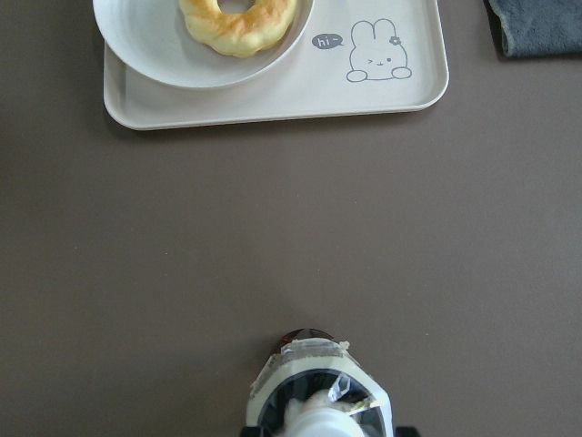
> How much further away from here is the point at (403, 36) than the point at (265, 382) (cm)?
Around 21.2 cm, I think.
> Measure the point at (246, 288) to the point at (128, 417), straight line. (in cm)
I get 13.6 cm.
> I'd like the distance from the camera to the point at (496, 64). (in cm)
Approximately 38.8 cm.
